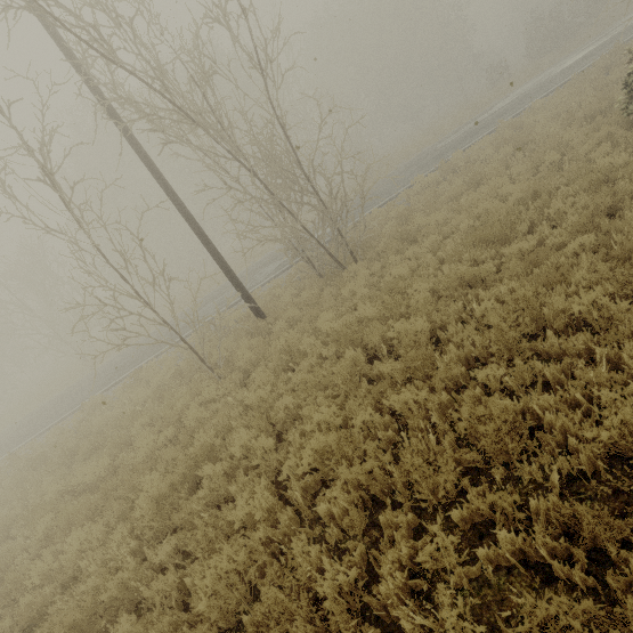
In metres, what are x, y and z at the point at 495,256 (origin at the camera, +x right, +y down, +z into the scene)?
(3.75, -1.27, 7.56)

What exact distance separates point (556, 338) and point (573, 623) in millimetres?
3250

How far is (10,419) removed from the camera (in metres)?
25.3

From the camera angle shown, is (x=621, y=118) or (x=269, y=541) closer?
(x=269, y=541)

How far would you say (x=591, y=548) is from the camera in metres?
3.03

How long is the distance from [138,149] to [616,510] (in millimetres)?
11477

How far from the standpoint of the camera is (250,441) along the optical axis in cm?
656

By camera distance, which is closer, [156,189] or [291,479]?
[291,479]

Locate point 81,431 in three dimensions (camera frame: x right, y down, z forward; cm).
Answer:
(-770, 377, 1216)

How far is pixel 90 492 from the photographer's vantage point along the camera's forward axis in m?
9.26

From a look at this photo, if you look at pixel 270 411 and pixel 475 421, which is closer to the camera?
pixel 475 421

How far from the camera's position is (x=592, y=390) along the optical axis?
3837mm

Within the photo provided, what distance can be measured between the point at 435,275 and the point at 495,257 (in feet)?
4.38

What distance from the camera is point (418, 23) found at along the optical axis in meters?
35.0

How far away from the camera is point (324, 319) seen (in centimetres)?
912

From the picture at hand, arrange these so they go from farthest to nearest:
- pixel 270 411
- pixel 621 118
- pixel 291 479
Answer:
pixel 621 118 > pixel 270 411 > pixel 291 479

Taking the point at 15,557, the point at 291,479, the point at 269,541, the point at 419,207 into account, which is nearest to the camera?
the point at 269,541

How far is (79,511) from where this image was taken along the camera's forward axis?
8103 mm
